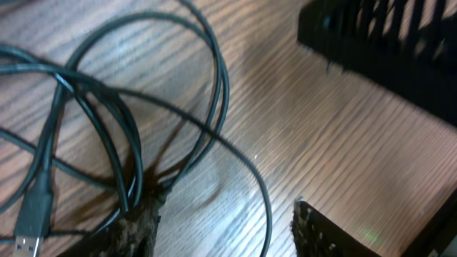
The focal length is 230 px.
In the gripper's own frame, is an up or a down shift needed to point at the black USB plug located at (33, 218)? down
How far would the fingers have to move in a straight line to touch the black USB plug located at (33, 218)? approximately 11.3 centimetres
